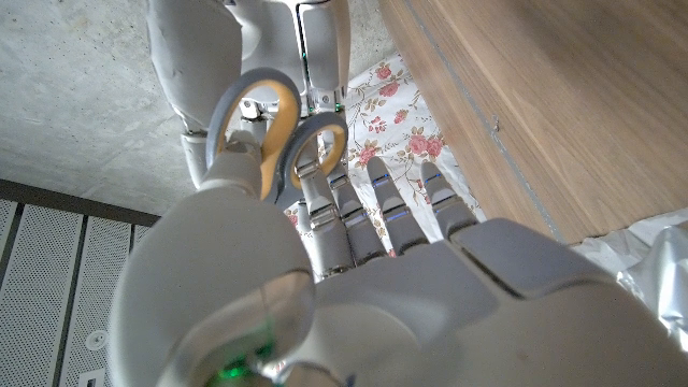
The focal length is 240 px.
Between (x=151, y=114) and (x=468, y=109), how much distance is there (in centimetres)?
104.3

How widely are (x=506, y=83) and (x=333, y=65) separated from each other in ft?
0.756

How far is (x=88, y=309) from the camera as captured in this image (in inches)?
40.64

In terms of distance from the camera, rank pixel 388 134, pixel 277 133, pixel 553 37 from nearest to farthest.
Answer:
1. pixel 277 133
2. pixel 553 37
3. pixel 388 134

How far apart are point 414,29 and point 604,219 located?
0.476 meters

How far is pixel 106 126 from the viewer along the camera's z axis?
87.7 cm

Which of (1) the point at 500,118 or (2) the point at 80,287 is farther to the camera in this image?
(2) the point at 80,287

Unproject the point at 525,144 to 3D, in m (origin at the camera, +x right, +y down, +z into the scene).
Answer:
(0.221, -0.060, 0.283)

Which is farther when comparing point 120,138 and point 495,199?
point 120,138

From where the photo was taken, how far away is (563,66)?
187 mm

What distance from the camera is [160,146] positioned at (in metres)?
1.026

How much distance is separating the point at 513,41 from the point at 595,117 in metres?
0.102

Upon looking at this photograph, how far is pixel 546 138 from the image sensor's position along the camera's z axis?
0.241 metres

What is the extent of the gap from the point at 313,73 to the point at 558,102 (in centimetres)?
21.3

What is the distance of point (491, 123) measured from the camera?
345mm

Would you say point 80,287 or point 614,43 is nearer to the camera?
point 614,43

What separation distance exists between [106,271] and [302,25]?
1.514 meters

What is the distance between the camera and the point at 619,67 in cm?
14.9

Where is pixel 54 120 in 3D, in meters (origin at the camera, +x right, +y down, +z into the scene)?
(-0.961, -0.245, 0.813)

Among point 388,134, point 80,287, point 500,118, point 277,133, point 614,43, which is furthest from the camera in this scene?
point 80,287

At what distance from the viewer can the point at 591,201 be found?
0.708ft

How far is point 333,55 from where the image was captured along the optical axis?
5.86 inches

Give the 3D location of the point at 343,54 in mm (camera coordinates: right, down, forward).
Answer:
(4, -84, 151)
